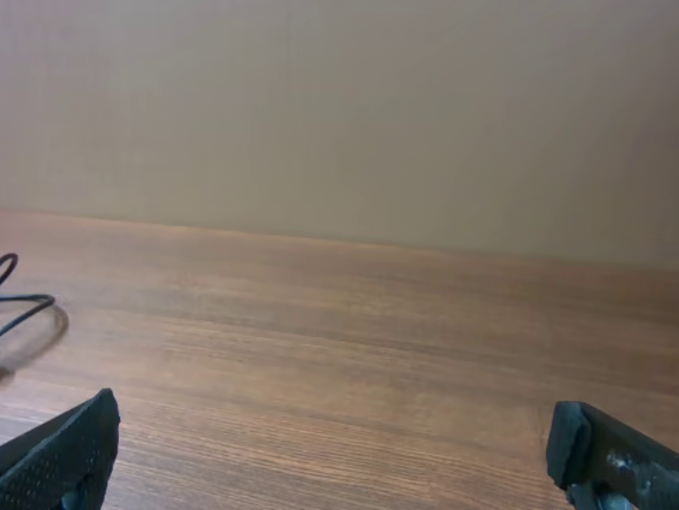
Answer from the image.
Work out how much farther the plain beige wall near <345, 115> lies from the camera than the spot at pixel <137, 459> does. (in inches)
10.7
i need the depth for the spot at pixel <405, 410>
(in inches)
13.9
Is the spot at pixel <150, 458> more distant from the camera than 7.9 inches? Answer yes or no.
Yes
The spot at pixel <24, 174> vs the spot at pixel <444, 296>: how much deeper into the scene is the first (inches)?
8.1
